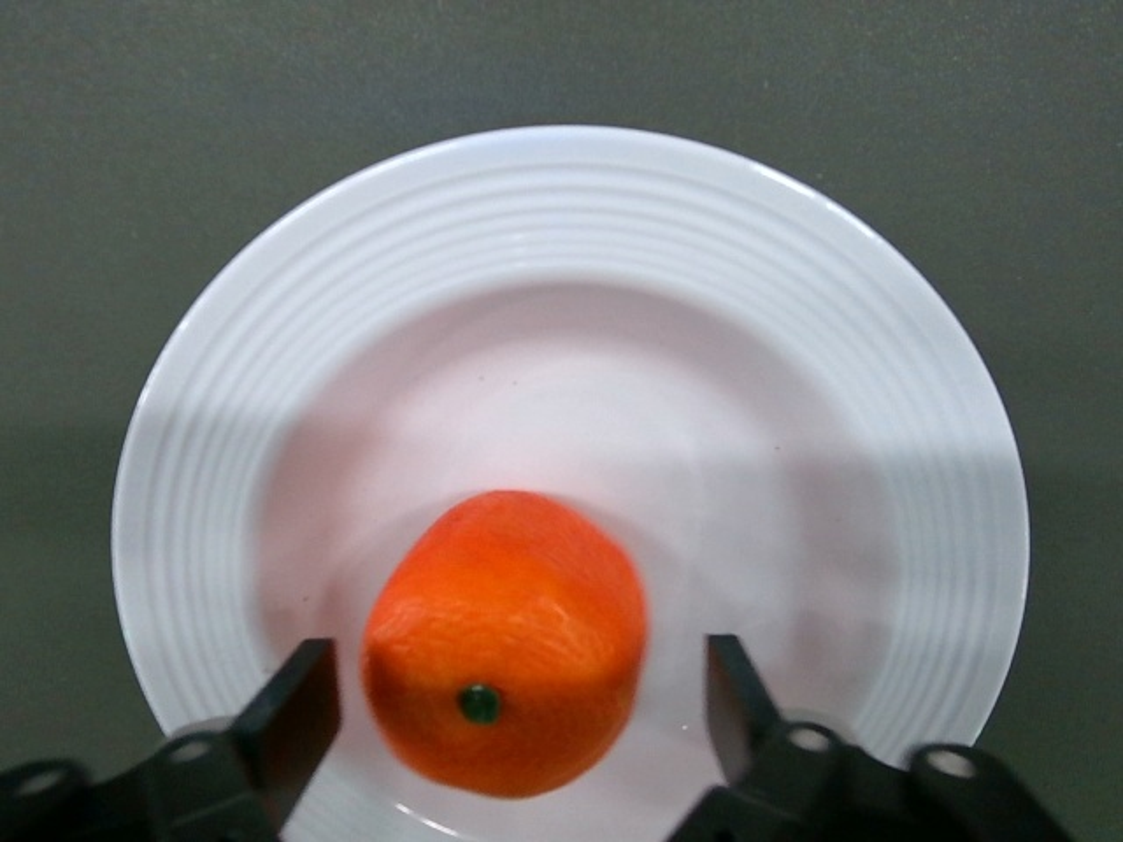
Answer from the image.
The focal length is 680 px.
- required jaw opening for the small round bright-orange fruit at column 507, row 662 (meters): 0.060
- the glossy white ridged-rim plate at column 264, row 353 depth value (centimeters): 15.4
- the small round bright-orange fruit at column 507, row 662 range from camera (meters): 0.136
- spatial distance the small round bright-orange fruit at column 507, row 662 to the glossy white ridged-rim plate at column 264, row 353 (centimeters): 8.8
